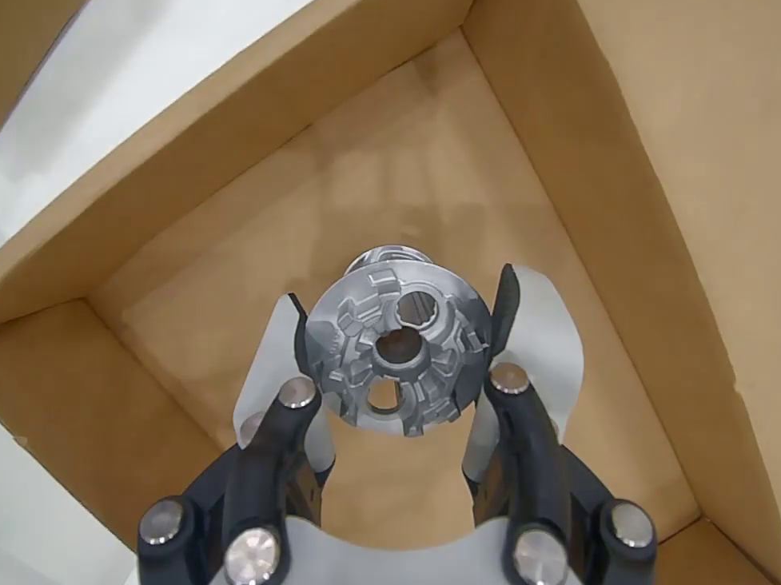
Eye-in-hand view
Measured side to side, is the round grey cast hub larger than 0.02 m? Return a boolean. True
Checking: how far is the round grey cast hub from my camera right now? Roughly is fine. 0.11 m.
